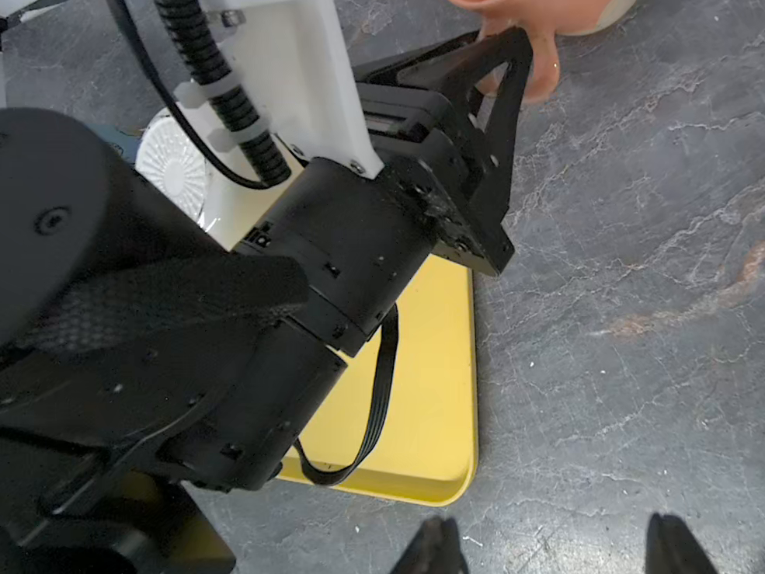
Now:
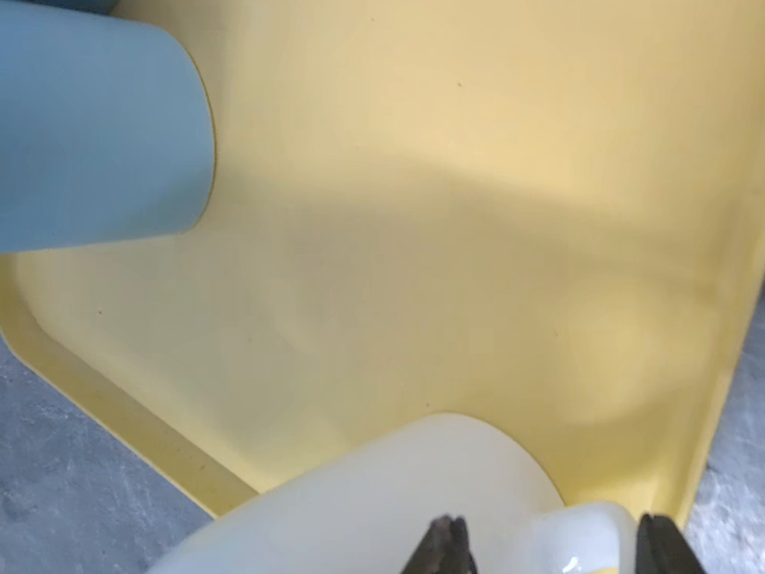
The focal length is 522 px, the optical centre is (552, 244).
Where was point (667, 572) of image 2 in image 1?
on the gripper
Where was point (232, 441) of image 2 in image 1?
hidden
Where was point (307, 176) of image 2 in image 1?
hidden
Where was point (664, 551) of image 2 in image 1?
on the gripper
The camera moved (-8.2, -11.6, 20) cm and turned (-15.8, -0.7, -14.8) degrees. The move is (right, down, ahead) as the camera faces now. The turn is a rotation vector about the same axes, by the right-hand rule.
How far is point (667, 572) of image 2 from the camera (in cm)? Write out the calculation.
Match in image 1: it moves with the camera, so can't triangulate
Estimated depth: about 7.6 cm
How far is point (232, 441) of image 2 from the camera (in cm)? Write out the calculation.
Match in image 1: hidden, so can't triangulate
Estimated depth: about 23.2 cm
